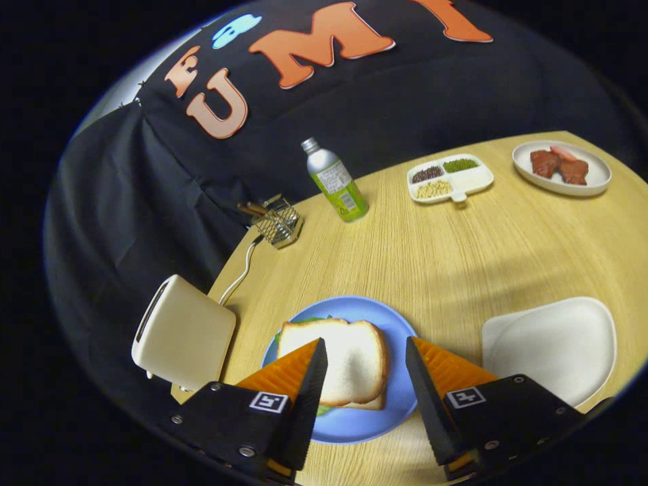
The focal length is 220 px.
Relative to the camera, the pale wooden table at (466, 257) sits at a depth of 23.5 cm.
The real-world distance between the point at (437, 354) and the pale wooden table at (466, 257) is approximately 18.4 cm.
The distance from the camera to the round blue plate at (398, 397) comes out to 14.8 cm.
The point at (245, 283) sits 51.2 cm from the camera.
By my estimate, the point at (391, 264) is 30.4 cm from the camera.
